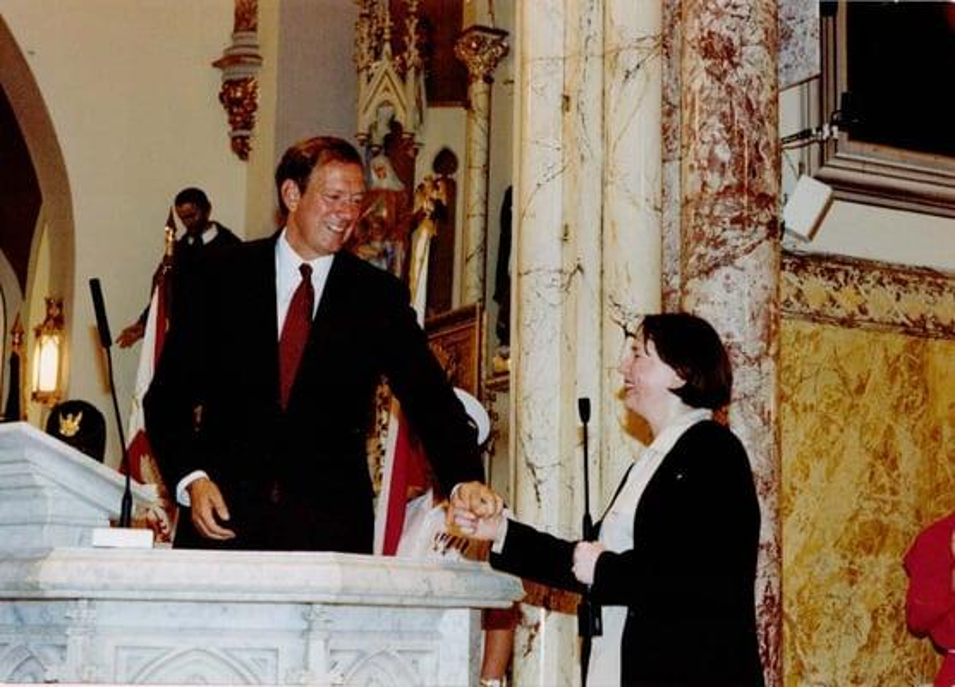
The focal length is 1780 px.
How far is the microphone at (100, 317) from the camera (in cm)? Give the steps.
Opposite edges: (93, 277), (107, 348)
True span across the view ≈ 16.9 cm
Apparent span = √((107 - 93)² + (348 - 277)²) = 72 px
Depth = focal length × true span / apparent span = 1780 × 16.9 / 72 = 417.8 cm
